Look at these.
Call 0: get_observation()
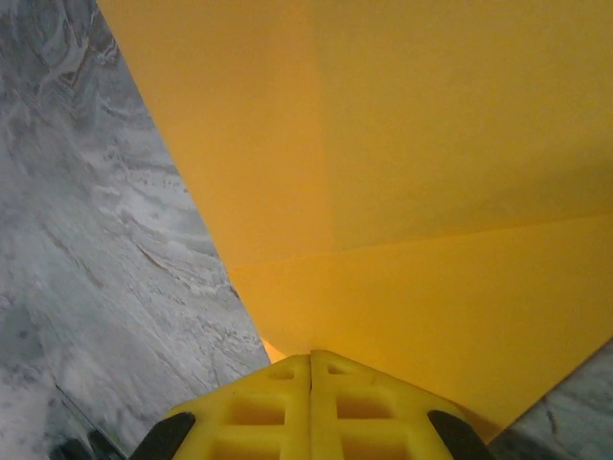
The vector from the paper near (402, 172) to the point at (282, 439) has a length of 4.6cm.
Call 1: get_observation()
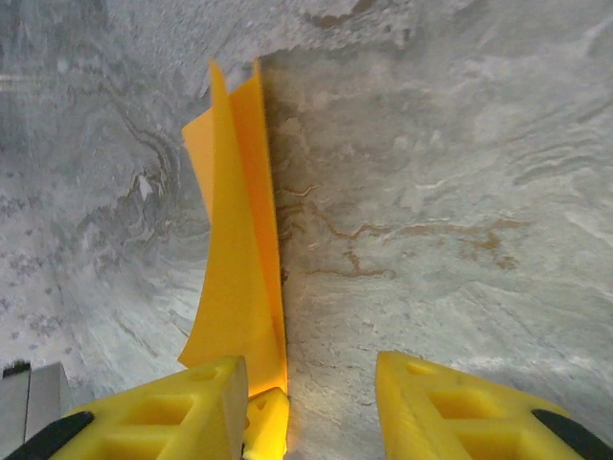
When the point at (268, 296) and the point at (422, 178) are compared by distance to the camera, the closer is the point at (422, 178).
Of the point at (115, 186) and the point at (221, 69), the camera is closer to the point at (221, 69).
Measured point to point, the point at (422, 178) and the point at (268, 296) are 8.8cm apart.
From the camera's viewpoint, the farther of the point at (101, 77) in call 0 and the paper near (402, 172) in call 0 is the point at (101, 77) in call 0.
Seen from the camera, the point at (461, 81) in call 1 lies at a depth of 10.0cm.
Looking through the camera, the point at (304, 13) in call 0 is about 6.4cm away.
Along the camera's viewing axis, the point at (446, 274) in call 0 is 6.1cm out.
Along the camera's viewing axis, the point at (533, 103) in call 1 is 8.9cm out.
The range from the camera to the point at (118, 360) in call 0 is 24.4cm.
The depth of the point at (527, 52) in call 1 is 8.8cm.
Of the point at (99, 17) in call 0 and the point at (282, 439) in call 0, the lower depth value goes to the point at (282, 439) in call 0.
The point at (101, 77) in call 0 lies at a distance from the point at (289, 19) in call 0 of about 9.7cm.
